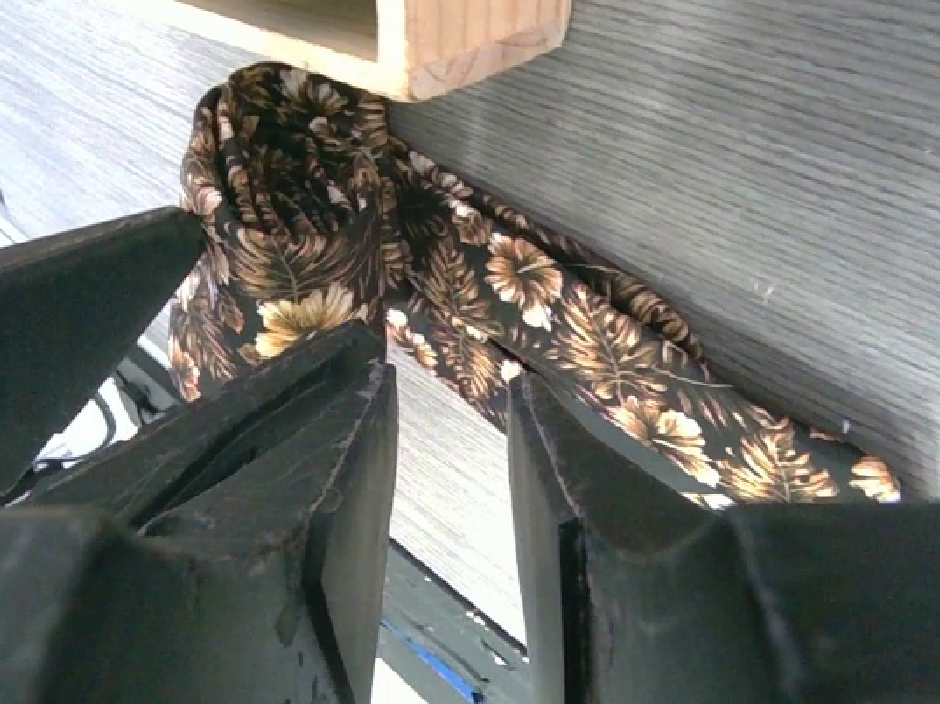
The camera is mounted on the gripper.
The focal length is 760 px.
[request] Sideways distance, fingertips to the fabric at (352, 232)?
[reply] 2.4 cm to the left
[request] Going 2 cm along the direction the fingers point: short of the fabric at (352, 232) still?
[reply] yes
